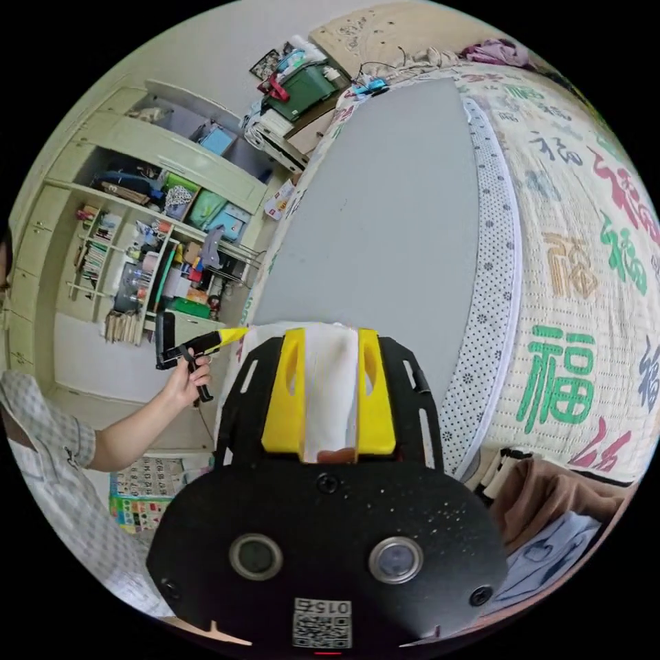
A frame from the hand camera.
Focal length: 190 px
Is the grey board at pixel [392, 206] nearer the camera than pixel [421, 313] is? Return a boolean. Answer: false
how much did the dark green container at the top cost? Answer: can't tell its price from a photo
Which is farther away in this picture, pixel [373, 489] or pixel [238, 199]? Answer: Pixel [238, 199] is the more distant one.
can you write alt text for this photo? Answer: a fisheye view from a gripper with yellow and black jaws over a bed, with a person and cluttered shelves off to the left.
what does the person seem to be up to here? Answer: using hand-held grippers by a bed
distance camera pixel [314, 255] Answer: That's 35.8 centimetres.
